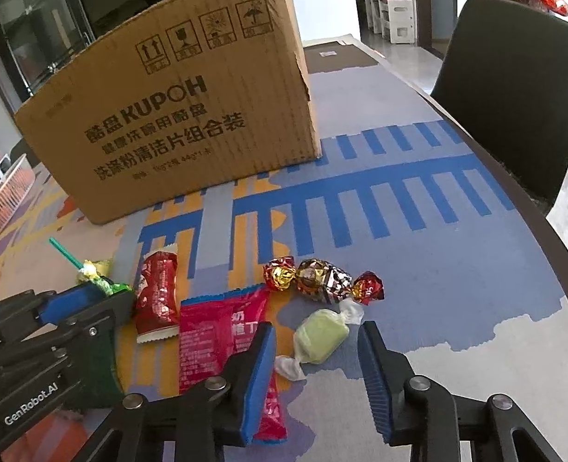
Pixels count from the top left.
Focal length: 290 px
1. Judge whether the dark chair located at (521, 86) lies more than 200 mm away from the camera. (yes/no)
yes
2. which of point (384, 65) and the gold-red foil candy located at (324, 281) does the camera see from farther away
point (384, 65)
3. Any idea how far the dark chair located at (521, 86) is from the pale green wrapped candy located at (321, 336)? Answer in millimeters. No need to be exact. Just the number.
593
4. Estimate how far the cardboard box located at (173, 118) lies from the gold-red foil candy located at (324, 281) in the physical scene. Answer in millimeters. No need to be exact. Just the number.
145
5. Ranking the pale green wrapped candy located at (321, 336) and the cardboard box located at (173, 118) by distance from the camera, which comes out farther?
cardboard box
